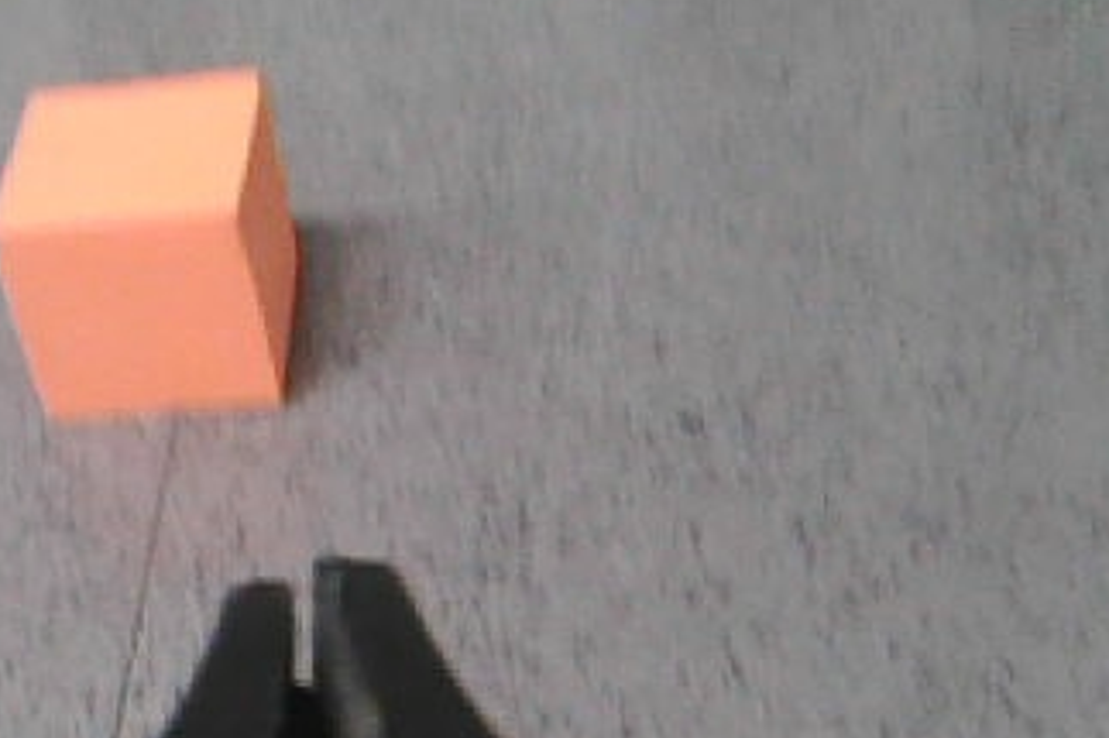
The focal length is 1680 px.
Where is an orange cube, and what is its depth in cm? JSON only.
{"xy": [139, 214], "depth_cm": 38.6}
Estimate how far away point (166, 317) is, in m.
0.402
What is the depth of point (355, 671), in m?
0.097
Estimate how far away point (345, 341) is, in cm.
43.6
